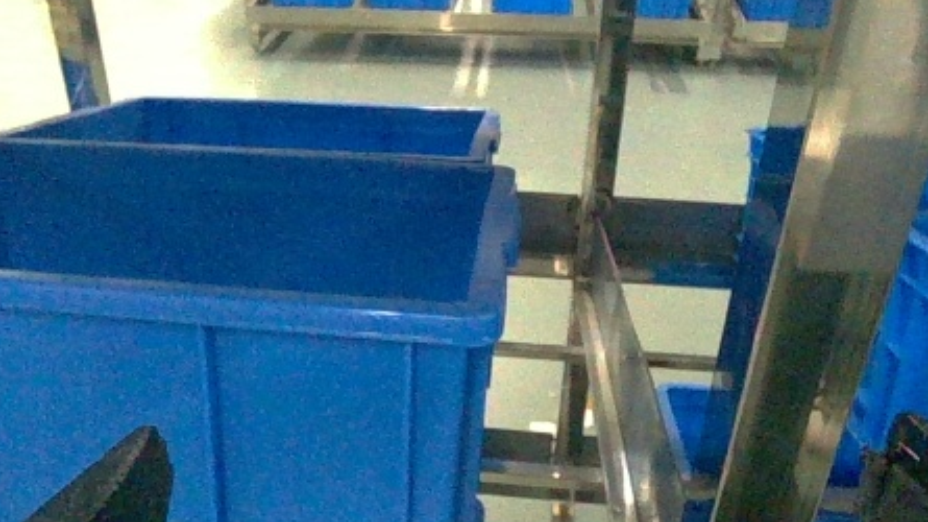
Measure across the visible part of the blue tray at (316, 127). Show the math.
Physical size ≈ 47.8 cm
Edge pixels: (64, 115), (500, 136)
Size in the image = sqrt((500 - 64)^2 + (136 - 115)^2) = 437 px
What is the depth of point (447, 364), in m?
0.391
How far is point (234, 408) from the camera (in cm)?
41.1
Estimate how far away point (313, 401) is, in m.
0.404
